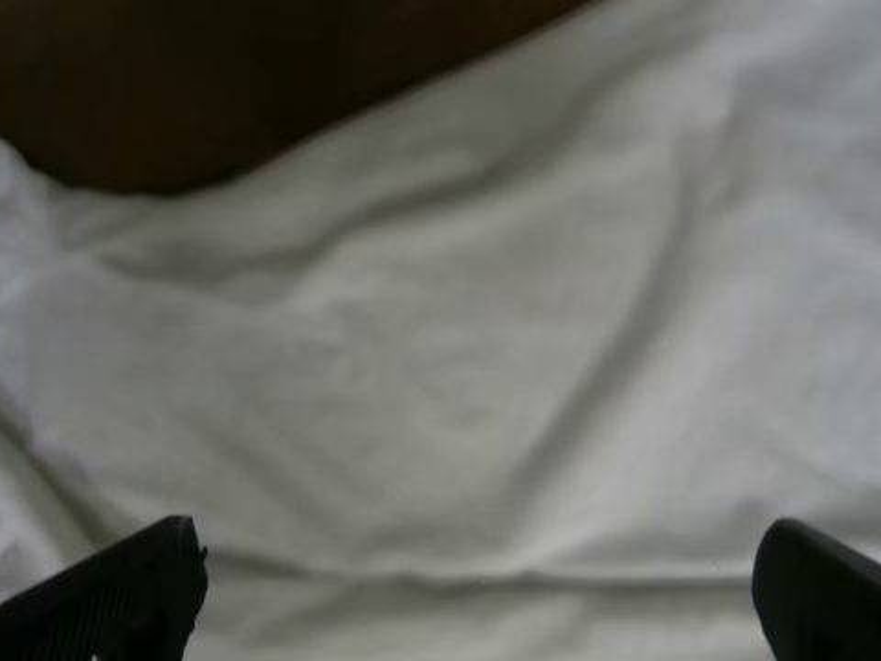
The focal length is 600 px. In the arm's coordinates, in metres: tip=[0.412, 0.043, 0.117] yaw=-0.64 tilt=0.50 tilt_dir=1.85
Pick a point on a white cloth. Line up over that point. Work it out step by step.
White cloth: at (634, 305)
Where the gripper would land: (623, 387)
Offset right in the picture ~ 0.002 m
Offset up in the picture ~ 0.029 m
Picture right, in the arm's axes = (cos(yaw), sin(yaw)) = (cos(-0.64), sin(-0.64)) = (0.802, -0.597)
Picture up, in the arm's axes = (-sin(yaw), cos(yaw)) = (0.597, 0.802)
Move = offset right * picture right + offset up * picture up = 0.002 * (0.802, -0.597) + 0.029 * (0.597, 0.802) = (0.019, 0.022) m
New position = tip + move = (0.412, 0.043) + (0.019, 0.022) = (0.431, 0.065) m
Distance to move = sqrt(0.019**2 + 0.022**2) = 0.029 m
Lined up before moving (within 0.02 m)? 0.029 >= 0.02, so no
